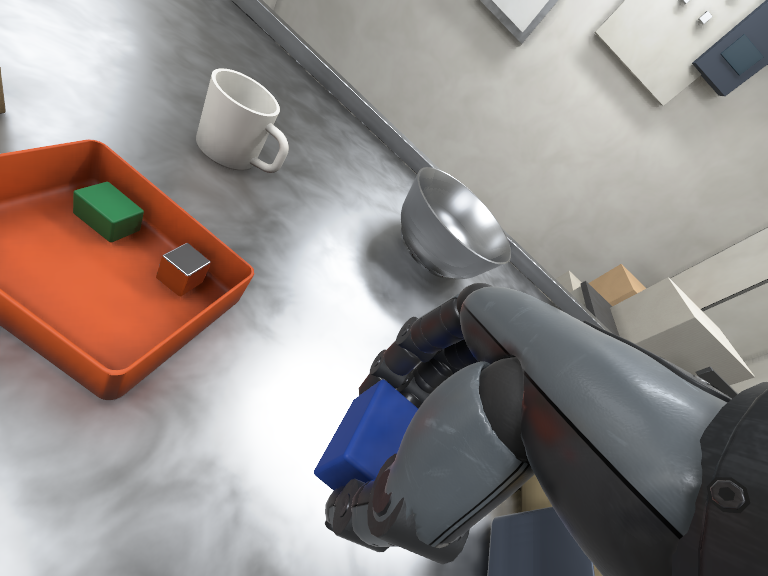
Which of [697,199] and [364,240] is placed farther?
[697,199]

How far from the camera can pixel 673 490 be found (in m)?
0.047

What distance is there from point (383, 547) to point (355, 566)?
0.664 feet

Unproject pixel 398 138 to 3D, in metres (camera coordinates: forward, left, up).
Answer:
(0.785, -0.034, 0.349)

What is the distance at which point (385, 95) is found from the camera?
319.4 centimetres

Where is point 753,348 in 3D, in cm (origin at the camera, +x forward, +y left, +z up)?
(214.2, -235.4, -38.5)

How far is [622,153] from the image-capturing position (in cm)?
281.6

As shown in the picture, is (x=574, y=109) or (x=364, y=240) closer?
(x=364, y=240)

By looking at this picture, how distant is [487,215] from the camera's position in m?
0.669

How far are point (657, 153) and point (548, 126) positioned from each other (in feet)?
2.881

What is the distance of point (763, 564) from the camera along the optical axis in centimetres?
3.6

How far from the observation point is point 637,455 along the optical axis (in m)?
0.051

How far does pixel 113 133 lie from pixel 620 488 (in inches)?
19.77

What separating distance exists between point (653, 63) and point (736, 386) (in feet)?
7.477

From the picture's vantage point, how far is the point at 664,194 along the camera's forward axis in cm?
286.6

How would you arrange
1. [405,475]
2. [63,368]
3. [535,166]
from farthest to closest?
[535,166] → [63,368] → [405,475]

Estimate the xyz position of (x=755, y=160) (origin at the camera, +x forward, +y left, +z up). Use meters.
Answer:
(2.564, -2.833, 0.972)

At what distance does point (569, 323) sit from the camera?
8.6 cm

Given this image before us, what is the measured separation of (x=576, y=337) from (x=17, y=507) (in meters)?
0.296

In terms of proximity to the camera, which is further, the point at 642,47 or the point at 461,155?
the point at 461,155

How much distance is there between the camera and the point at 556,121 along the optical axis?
285.4 cm

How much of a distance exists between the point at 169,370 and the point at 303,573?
0.607 feet

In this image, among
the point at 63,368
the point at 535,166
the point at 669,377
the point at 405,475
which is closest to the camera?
the point at 669,377
